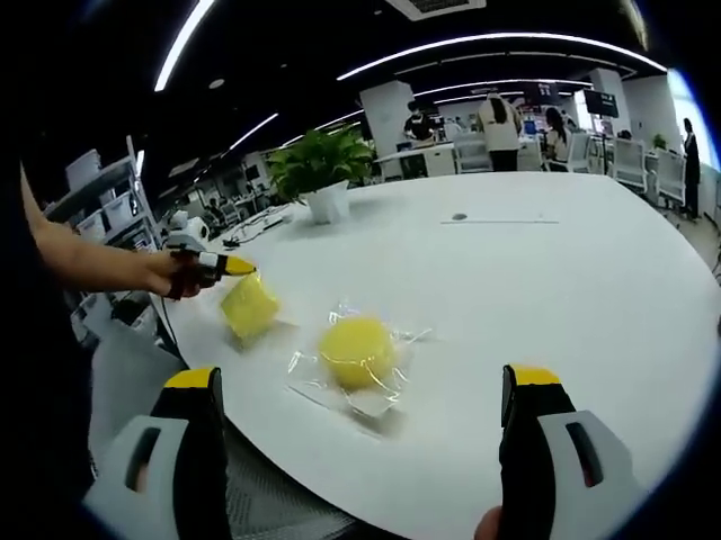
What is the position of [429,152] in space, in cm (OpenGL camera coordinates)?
(89.3, 149.8, -279.4)

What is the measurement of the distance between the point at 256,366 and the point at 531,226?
1.879 ft

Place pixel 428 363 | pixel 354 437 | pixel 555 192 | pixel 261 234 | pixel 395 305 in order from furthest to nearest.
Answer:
1. pixel 261 234
2. pixel 555 192
3. pixel 395 305
4. pixel 428 363
5. pixel 354 437

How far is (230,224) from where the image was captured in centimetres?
508.9

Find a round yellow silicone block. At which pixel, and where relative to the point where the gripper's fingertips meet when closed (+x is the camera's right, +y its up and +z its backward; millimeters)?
[356,351], offset (-17, -33, -104)

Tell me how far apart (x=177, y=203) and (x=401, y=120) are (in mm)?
5806

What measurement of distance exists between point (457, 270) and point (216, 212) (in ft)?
19.955

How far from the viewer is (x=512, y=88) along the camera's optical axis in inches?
150.63

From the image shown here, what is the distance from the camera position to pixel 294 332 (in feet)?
1.145

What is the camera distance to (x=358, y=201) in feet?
3.269

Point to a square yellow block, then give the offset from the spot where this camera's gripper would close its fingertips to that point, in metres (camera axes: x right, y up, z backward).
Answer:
(250, 304), offset (-0.190, -0.007, -0.221)

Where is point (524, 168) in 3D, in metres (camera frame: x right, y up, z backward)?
(1.901, 1.146, -2.135)

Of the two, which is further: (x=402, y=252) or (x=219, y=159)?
(x=219, y=159)

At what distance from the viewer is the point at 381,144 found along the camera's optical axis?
5.012m

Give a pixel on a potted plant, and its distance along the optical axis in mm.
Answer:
[321, 169], 702 mm

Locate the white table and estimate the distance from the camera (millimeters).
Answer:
(541, 270), 290 millimeters

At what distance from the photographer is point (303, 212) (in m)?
1.188

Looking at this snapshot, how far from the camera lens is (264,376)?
27.8 cm

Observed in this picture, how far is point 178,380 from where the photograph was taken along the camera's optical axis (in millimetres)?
72

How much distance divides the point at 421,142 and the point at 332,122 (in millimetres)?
2643

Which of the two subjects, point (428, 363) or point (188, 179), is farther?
point (188, 179)
